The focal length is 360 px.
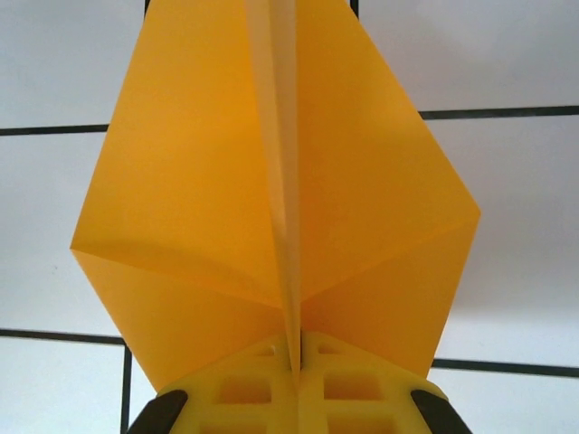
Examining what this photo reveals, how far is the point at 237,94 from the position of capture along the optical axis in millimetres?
92

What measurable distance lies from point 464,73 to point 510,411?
134 millimetres

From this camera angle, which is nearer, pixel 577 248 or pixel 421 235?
pixel 421 235

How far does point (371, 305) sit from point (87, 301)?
0.463 feet

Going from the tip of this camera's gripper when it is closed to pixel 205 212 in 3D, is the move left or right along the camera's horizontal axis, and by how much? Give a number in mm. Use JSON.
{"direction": "left", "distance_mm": 22}

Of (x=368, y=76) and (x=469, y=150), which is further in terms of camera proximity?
(x=469, y=150)

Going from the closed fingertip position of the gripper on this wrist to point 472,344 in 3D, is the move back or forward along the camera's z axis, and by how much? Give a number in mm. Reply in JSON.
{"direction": "forward", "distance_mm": 45}

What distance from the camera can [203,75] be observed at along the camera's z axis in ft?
0.313

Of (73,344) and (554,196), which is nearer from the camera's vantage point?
(554,196)

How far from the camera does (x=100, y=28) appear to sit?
0.583 feet

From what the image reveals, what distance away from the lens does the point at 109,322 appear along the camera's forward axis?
0.536ft

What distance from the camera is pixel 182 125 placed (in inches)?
3.61

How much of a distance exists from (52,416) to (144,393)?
47 mm

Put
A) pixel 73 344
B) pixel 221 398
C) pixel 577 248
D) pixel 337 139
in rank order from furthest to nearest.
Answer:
pixel 73 344
pixel 577 248
pixel 337 139
pixel 221 398

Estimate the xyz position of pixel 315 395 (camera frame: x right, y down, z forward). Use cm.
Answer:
(0.5, 3.0, 6.2)

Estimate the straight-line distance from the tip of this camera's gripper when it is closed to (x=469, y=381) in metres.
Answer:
0.085

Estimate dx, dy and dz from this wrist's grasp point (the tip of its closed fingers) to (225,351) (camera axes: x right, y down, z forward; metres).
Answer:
(-0.018, -0.001, -0.002)

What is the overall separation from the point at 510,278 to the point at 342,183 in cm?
9.6

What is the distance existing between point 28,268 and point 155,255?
132 mm

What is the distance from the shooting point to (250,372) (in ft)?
0.232

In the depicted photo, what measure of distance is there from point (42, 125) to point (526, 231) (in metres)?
0.227

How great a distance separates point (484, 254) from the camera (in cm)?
14.0

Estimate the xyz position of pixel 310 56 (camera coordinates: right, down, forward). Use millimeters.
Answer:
(6, -44, 96)

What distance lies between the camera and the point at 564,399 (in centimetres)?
13.1

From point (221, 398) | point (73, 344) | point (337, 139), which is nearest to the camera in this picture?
point (221, 398)

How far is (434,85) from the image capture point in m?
0.148

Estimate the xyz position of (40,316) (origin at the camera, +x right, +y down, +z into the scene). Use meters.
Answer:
(-0.120, 0.046, 0.170)
